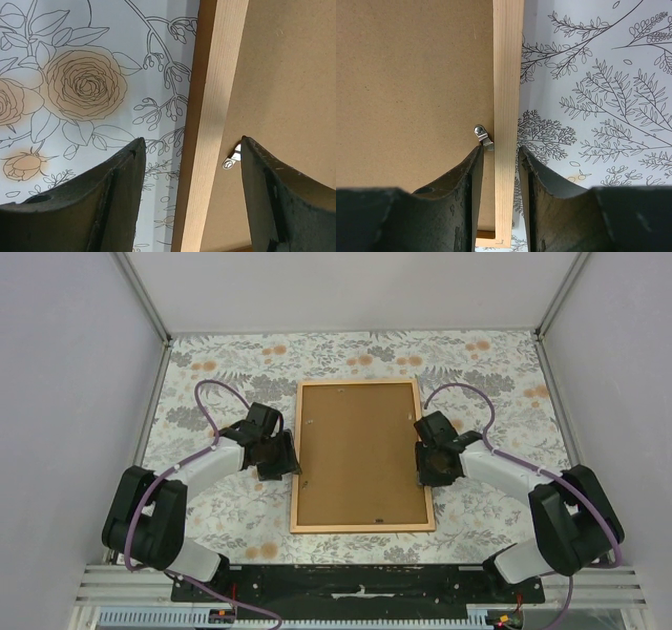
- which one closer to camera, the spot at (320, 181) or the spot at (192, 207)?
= spot at (192, 207)
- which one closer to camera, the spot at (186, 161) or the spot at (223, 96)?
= spot at (223, 96)
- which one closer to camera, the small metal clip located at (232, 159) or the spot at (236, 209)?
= small metal clip located at (232, 159)
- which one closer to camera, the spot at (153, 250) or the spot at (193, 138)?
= spot at (193, 138)
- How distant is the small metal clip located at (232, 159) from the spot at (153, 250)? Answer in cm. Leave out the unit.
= 10.3
